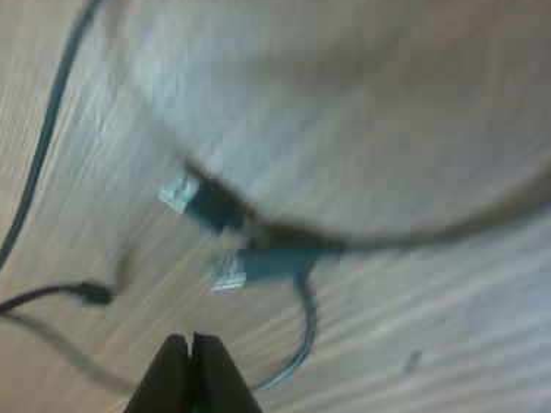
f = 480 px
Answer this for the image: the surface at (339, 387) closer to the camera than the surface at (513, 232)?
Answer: nope
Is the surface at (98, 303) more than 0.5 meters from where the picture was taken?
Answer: nope
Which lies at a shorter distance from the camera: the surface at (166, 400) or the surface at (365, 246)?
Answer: surface at (166, 400)
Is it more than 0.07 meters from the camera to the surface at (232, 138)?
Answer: yep
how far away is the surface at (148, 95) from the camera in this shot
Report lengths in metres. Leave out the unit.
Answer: 0.178
